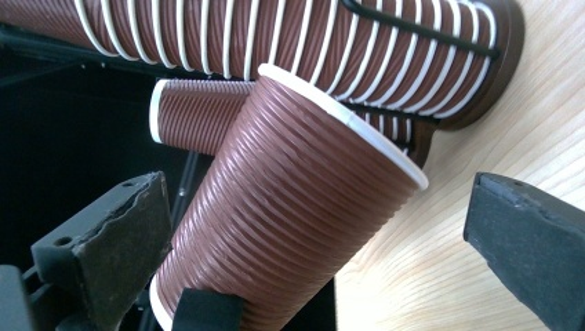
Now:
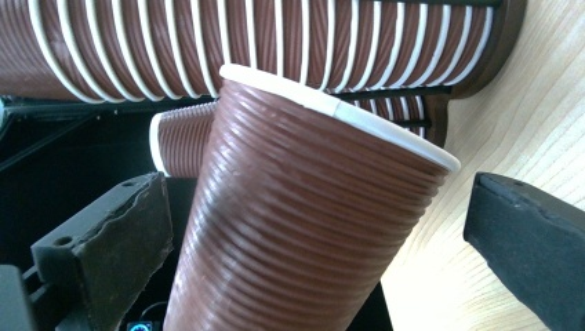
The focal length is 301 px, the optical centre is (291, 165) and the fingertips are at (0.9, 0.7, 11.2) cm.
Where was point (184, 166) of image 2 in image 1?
[179, 136]
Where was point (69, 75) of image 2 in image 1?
[93, 23]
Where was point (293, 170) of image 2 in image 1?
[306, 157]
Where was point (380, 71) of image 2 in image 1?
[382, 90]
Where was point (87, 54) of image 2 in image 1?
[117, 8]
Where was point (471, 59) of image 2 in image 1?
[462, 99]
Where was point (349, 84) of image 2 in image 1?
[352, 95]
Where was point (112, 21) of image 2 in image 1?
out of view
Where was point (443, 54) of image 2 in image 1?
[440, 89]
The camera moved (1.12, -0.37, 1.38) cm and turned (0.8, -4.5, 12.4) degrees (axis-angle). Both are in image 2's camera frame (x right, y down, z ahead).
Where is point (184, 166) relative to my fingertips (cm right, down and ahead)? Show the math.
Match in image 1: (179, 136)
Lens distortion: small
With the camera's turn undone = (179, 136) rotated by (-0.8, 4.5, -12.4) degrees = (202, 162)
Disparity in x = 202 - 184 = 18 px
Pixels from centre = 202 - 291 = -89 px
Depth = (focal length · move right - pixels from centre · move ahead) / disparity = (301 · 1.12 - (-89) · 1.38) / 18 = (337.12 - (-122.82)) / 18 = 459.94 / 18 = 25.6 cm
Right of the camera = (x - centre x) · depth / focal length = (184 - 291) · 25.6 / 301 = -9.1 cm
Down from the camera = (y - centre y) · depth / focal length = (166 - 165) · 25.6 / 301 = 0.1 cm
Offset = (right, down, depth) - fingertips = (-9.1, 0.1, 25.6) - (0.9, 0.7, 11.2) = (-10.0, -0.6, 14.4) cm
Is that point where the fingertips would close? no
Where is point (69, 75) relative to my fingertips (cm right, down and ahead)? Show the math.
Match in image 1: (93, 23)
Lens distortion: small
With the camera's turn undone = (93, 23) rotated by (-0.8, 4.5, -12.4) degrees = (103, 76)
Disparity in x = 103 - 69 = 34 px
Pixels from centre = 103 - 291 = -188 px
Depth = (focal length · move right - pixels from centre · move ahead) / disparity = (301 · 1.12 - (-188) · 1.38) / 34 = (337.12 - (-259.44)) / 34 = 596.56 / 34 = 17.5 cm
Right of the camera ≈ -13.1 cm
Down from the camera ≈ -5.3 cm
Offset = (right, down, depth) - fingertips = (-13.1, -5.3, 17.5) - (0.9, 0.7, 11.2) = (-14.0, -6.0, 6.3) cm
Is that point where the fingertips would close? no
